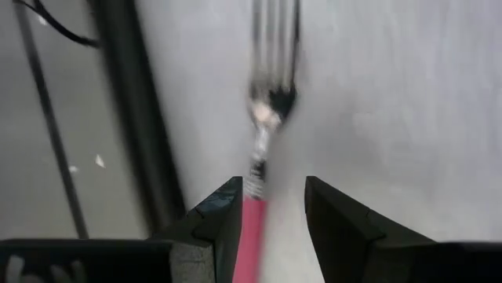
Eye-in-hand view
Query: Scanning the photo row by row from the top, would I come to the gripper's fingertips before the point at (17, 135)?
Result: No.
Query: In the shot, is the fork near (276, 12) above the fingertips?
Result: Yes.
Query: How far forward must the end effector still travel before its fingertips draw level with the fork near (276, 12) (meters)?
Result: 0.03
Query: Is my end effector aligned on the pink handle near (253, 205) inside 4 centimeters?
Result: Yes.
